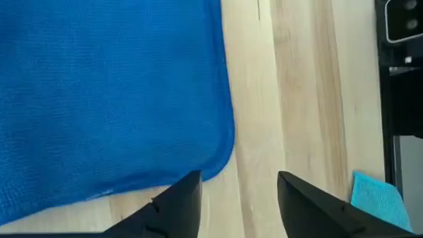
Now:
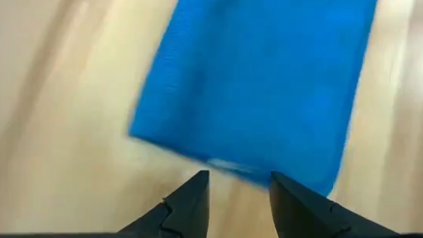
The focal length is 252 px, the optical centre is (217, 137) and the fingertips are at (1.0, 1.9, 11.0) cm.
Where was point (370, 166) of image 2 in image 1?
[267, 123]
